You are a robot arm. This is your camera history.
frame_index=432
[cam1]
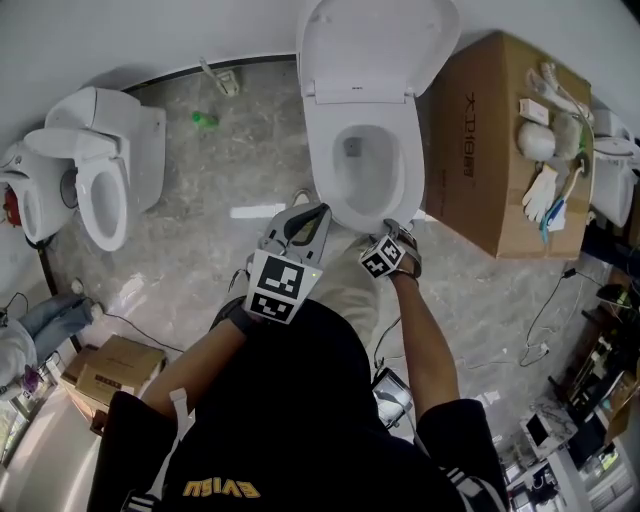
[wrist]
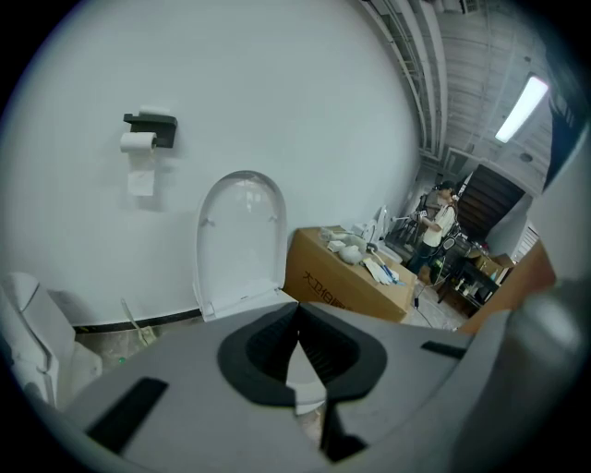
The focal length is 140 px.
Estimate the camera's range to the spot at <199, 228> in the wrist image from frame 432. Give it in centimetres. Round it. around 36 cm
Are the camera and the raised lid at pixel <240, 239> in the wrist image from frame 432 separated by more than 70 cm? no
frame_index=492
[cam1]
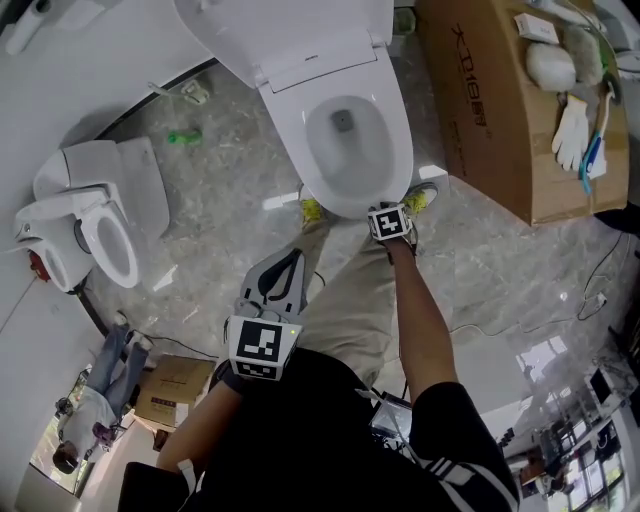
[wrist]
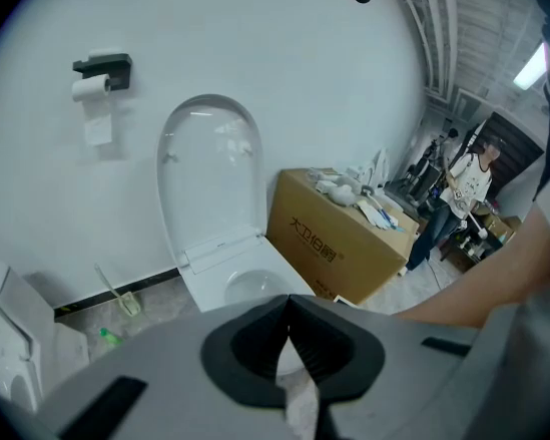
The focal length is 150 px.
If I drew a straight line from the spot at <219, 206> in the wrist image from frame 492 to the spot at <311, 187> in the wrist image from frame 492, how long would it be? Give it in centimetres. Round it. around 46 cm
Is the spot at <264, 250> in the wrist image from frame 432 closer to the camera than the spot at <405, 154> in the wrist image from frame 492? yes
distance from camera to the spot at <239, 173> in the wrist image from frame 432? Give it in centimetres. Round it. around 39 cm
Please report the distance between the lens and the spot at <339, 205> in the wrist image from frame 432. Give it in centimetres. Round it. around 115 cm
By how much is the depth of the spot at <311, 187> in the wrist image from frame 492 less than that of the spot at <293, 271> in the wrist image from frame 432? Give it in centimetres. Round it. 24 cm
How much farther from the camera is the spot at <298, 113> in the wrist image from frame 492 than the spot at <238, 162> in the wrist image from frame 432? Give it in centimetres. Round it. 19 cm
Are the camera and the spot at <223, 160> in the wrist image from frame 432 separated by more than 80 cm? no
